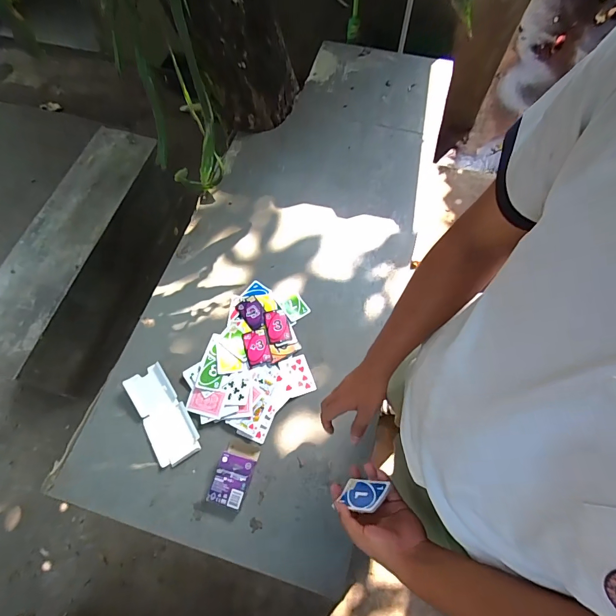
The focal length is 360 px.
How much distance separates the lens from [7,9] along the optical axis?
0.306 metres

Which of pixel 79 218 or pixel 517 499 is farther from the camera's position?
pixel 79 218

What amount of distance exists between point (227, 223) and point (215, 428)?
1.794 feet

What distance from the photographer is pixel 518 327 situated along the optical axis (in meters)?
0.283

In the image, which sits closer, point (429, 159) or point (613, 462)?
point (613, 462)

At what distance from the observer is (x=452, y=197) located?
191.4 cm

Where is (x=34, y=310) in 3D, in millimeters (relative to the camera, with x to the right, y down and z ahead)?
(-915, 9, 1210)

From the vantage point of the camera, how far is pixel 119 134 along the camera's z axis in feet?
4.972

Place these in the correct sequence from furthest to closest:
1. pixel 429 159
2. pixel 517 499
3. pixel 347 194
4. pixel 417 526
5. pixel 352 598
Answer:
pixel 429 159 > pixel 352 598 > pixel 347 194 > pixel 417 526 > pixel 517 499

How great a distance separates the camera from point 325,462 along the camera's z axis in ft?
2.449

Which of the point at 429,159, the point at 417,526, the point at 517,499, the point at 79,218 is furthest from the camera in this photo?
the point at 429,159

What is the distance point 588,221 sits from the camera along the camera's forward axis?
22.7 cm

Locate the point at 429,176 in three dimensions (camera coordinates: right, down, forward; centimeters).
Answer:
(65.9, -71.3, 196.1)

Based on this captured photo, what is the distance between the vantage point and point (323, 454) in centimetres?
75.2

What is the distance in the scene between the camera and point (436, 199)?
191.4 cm

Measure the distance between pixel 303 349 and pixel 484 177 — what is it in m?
1.651

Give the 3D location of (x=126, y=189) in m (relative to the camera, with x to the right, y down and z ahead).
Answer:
(-0.714, -0.465, 1.425)

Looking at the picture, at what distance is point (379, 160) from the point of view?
43.46 inches

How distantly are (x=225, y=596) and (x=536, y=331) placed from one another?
1.354 meters

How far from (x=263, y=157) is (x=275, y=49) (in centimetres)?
28.4

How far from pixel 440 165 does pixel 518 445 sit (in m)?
2.094

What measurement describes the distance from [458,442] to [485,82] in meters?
2.363
